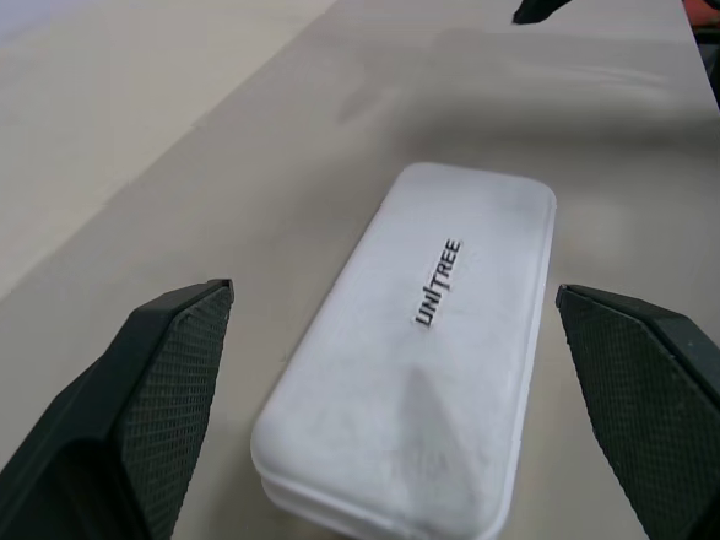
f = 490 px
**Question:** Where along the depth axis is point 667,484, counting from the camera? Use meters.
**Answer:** The depth is 0.067 m.

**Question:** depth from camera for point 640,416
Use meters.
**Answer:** Roughly 0.073 m.

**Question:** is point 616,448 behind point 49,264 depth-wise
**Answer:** No.

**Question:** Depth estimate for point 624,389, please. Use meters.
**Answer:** 0.077 m, roughly.

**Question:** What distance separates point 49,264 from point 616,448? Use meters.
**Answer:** Somewhere around 0.310 m.

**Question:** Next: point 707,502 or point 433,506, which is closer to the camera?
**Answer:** Point 707,502 is closer.

